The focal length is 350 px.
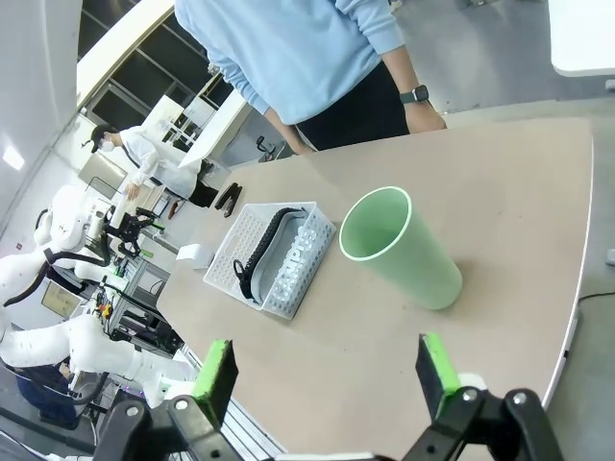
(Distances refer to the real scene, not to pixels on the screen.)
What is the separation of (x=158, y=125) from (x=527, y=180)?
15.685 ft

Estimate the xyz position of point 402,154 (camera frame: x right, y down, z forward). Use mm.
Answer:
(166, -155, 617)

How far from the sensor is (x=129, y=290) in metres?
2.154

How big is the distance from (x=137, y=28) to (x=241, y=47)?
5.651 m

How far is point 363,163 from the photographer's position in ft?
2.255

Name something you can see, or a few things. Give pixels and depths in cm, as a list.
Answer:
- cup [404, 250]: 31.2 cm
- basket [287, 269]: 57.5 cm

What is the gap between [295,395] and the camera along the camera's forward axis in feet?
1.641

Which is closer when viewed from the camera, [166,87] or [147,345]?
[147,345]

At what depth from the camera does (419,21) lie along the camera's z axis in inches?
111.02

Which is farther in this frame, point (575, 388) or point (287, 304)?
point (575, 388)

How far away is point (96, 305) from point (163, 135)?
2751 mm

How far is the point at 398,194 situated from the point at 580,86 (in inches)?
67.48

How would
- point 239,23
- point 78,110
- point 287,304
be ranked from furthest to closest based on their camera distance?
point 78,110
point 239,23
point 287,304

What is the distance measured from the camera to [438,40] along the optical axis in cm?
240.4

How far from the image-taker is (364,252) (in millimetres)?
379

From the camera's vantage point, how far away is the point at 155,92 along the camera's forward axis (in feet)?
16.743

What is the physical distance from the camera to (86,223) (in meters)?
0.825

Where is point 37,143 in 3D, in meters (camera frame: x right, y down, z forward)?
(-3.736, -1.289, 3.580)
